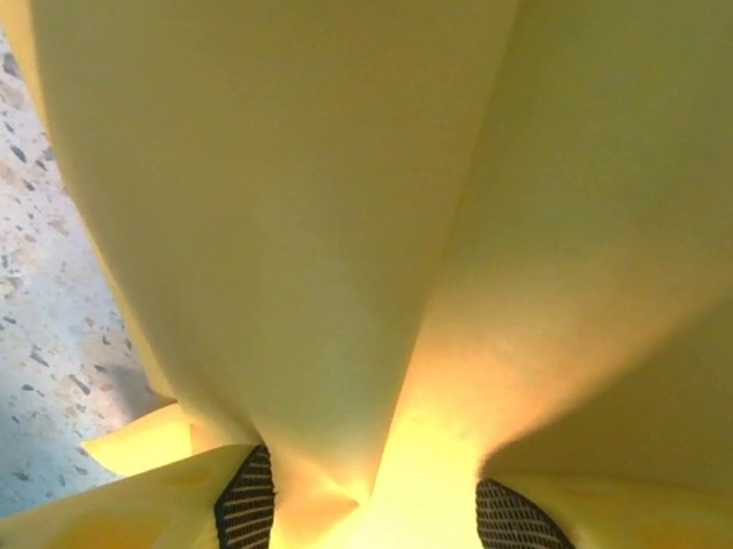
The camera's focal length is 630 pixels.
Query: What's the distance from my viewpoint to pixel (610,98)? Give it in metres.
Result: 0.054
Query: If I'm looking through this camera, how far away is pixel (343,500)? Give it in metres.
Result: 0.099
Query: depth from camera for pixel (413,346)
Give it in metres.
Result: 0.076
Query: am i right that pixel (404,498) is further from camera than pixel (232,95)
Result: Yep
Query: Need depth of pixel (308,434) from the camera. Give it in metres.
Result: 0.092
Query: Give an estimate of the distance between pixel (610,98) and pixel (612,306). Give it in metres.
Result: 0.022
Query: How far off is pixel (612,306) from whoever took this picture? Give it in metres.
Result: 0.065
